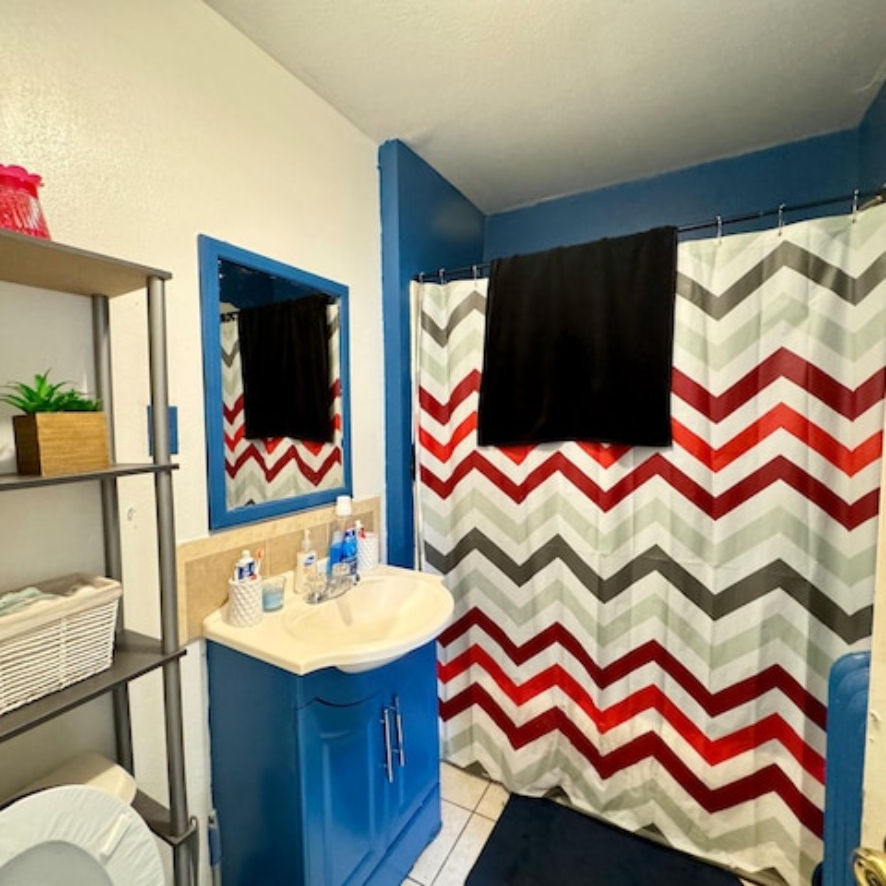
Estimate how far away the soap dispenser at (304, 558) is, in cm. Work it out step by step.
Endpoints: (309, 529), (302, 595)
Real size ≈ 19.5 cm
Size in pixels = √((309 - 302)² + (595 - 529)²) = 66 px
Focal length ≈ 460 px
Distance from the camera = focal length · real size / size in pixels = 460 · 19.5 / 66 = 135.9 cm
